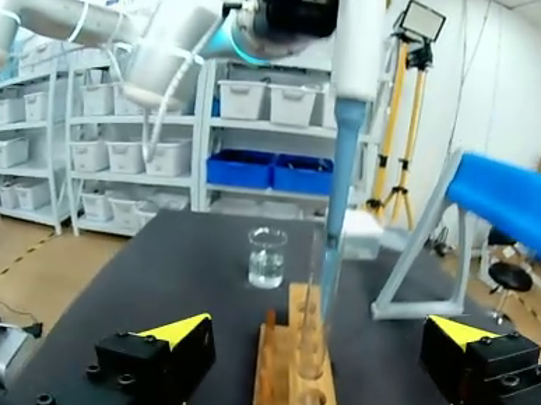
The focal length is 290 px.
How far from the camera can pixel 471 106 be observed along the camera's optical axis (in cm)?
214.4

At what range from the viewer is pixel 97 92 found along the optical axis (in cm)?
184.1

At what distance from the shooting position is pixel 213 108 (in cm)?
186.4

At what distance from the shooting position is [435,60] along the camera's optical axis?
2.053 m

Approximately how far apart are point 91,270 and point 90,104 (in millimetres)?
1215

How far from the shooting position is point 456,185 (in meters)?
0.320

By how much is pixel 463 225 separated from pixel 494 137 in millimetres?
2703

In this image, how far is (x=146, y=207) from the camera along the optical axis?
2.010m

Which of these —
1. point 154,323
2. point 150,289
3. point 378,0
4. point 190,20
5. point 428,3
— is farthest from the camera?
point 428,3

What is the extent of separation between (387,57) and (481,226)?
1961 mm

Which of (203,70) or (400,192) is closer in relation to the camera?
(203,70)

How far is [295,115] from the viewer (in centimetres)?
171.8

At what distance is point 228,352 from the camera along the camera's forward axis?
1.086ft

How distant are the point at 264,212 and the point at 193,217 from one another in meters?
1.411

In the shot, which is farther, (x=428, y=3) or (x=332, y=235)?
(x=428, y=3)

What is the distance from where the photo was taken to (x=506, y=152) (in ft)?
7.320

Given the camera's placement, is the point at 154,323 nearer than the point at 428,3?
Yes

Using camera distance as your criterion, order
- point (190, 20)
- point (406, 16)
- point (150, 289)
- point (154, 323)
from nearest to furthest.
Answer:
point (190, 20) < point (154, 323) < point (150, 289) < point (406, 16)

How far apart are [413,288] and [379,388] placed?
25.8 cm

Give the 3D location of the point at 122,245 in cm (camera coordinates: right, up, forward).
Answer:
(-117.3, -31.2, 209.2)

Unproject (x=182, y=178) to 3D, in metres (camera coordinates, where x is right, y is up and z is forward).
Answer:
(-0.606, 0.169, 1.959)

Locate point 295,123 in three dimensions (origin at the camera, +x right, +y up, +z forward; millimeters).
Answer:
(143, 479, 1743)

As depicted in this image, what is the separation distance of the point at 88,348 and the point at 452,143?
2.803m
